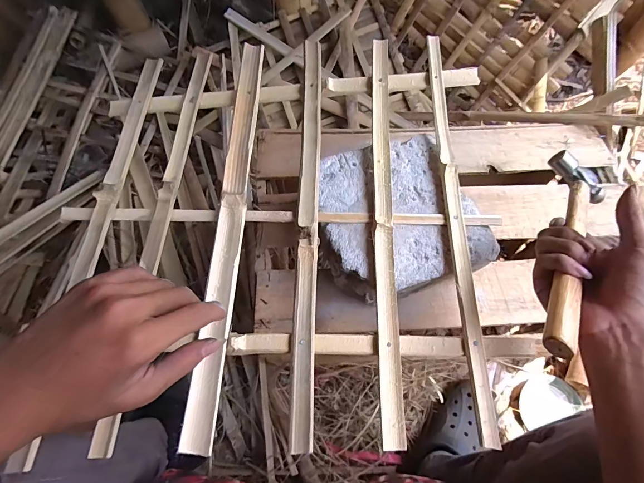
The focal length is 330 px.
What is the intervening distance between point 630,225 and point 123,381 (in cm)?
40.2

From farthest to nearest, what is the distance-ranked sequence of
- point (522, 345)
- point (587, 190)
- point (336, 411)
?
point (336, 411), point (587, 190), point (522, 345)

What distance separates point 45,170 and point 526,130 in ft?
3.787

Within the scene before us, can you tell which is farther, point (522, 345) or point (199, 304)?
point (522, 345)

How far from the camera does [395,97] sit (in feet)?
2.956

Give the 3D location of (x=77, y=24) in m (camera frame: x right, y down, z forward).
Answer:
(-0.745, -0.660, 1.012)

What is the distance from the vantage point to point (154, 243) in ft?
1.234

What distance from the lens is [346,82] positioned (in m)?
0.474

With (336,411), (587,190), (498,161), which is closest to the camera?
(587,190)

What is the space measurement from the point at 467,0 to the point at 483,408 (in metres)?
1.001

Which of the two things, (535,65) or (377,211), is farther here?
(535,65)

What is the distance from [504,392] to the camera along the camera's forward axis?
735 millimetres

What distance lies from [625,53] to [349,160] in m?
1.136

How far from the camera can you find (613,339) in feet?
0.877

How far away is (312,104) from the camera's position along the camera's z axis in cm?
45.0

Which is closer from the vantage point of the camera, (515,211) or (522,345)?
(522,345)

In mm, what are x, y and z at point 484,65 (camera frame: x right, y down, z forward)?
(448, -484, 917)

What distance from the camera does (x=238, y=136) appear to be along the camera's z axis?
0.434m

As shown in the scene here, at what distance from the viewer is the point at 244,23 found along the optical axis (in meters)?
0.893

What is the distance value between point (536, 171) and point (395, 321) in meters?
0.386

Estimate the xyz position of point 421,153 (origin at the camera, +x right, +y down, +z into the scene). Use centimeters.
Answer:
(13.2, -11.7, 44.0)

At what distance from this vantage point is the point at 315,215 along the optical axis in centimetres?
39.3

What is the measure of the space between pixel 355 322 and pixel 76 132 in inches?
37.25
